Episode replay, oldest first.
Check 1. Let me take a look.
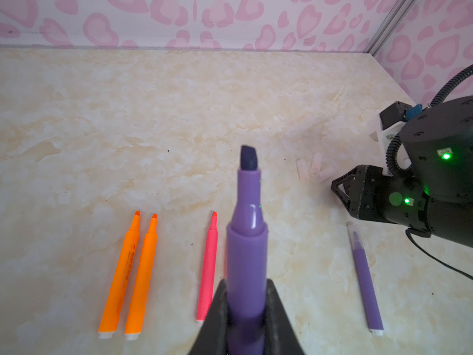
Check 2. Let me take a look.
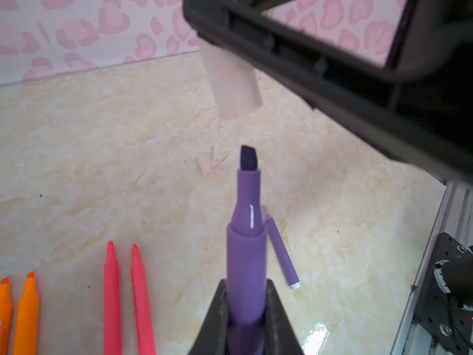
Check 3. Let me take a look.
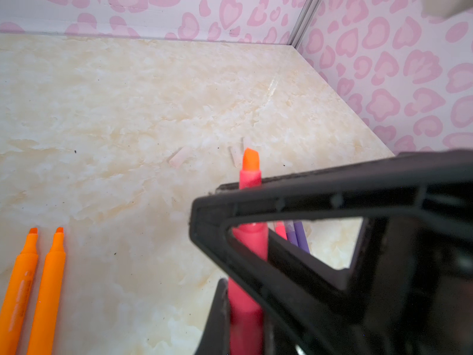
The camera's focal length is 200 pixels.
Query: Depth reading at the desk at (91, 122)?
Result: 12.0 inches
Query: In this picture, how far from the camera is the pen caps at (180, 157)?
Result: 12.5 inches
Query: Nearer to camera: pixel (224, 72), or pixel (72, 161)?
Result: pixel (72, 161)
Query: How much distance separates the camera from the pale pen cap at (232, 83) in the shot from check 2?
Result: 2.6 inches
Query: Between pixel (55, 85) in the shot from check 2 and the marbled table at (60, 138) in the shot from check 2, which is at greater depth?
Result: pixel (55, 85) in the shot from check 2
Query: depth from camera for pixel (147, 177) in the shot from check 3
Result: 11.3 inches
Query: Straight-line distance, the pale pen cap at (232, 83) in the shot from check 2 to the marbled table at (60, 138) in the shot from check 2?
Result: 15.9 inches
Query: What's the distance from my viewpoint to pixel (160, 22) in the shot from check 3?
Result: 18.8 inches
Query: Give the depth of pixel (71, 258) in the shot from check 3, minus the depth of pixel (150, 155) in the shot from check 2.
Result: -5.6 inches
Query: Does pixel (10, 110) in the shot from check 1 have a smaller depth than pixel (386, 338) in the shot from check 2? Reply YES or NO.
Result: NO
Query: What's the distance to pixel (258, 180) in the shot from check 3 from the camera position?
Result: 2.7 inches
